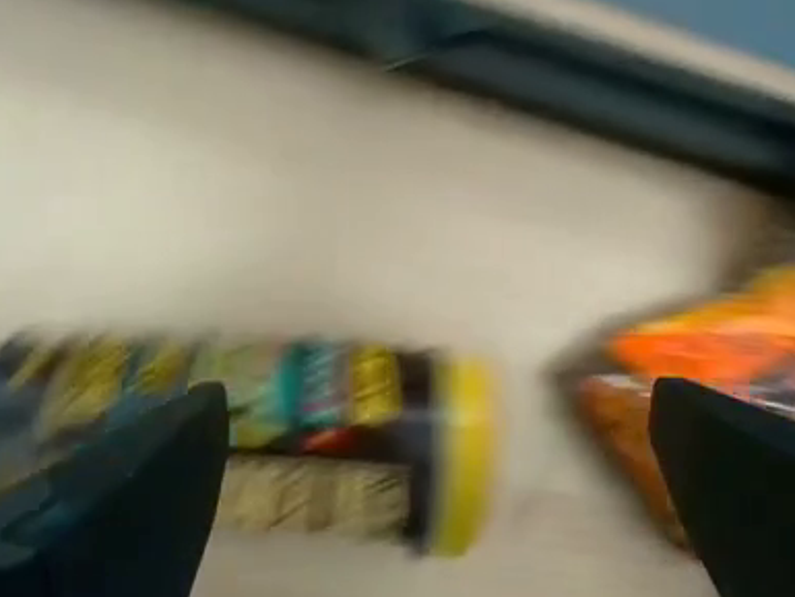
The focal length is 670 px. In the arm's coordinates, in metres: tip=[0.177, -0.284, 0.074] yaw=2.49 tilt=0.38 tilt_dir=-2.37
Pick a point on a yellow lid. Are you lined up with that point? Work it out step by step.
Yellow lid: pixel (465, 457)
Spot straight below the gripper: (396, 377)
Offset right in the image: about 0.015 m
Offset up in the image: about -0.018 m
Image right, in the arm's axes = (cos(yaw), sin(yaw)) = (cos(2.49), sin(2.49)) = (-0.795, 0.606)
Image up, in the arm's axes = (-sin(yaw), cos(yaw)) = (-0.606, -0.795)
Move = offset right * image right + offset up * image up = 0.015 * (-0.795, 0.606) + (-0.018) * (-0.606, -0.795) = (-0.001, 0.023) m
Goal = tip + move = (0.177, -0.284) + (-0.001, 0.023) = (0.176, -0.261) m
Distance to move = sqrt((-0.001)^2 + 0.023^2) = 0.023 m
Lined up (within 0.02 m)? 0.023 >= 0.02, so no
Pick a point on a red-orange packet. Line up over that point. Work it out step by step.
Red-orange packet: pixel (783, 374)
Spot straight below the gripper: (396, 377)
Offset right in the image: about 0.100 m
Offset up in the image: about 0.001 m
Image right, in the arm's axes = (cos(yaw), sin(yaw)) = (cos(2.49), sin(2.49)) = (-0.795, 0.606)
Image up, in the arm's axes = (-sin(yaw), cos(yaw)) = (-0.606, -0.795)
Move = offset right * image right + offset up * image up = 0.100 * (-0.795, 0.606) + 0.001 * (-0.606, -0.795) = (-0.080, 0.060) m
Goal = tip + move = (0.177, -0.284) + (-0.080, 0.060) = (0.097, -0.224) m
Distance to move = sqrt((-0.080)^2 + 0.060^2) = 0.100 m
Already lined up (within 0.02 m)? 0.100 >= 0.02, so no
